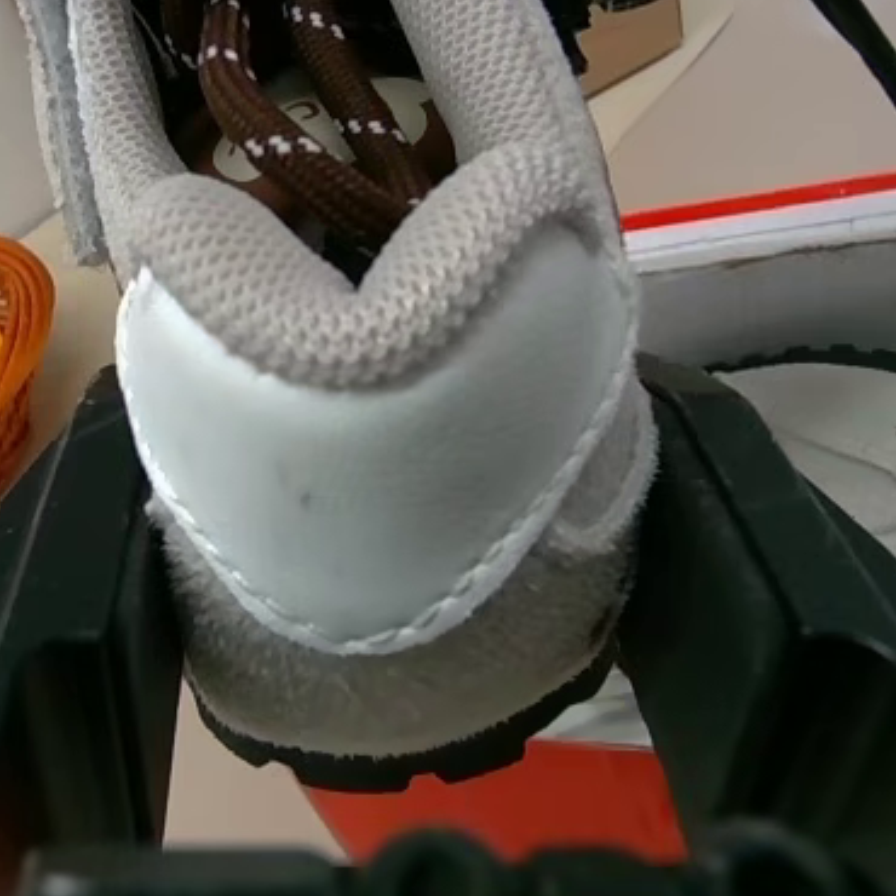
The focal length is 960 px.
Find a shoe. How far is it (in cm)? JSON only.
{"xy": [388, 408], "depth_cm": 5.7}
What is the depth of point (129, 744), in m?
0.063
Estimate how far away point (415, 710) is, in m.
0.070
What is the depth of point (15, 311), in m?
0.445
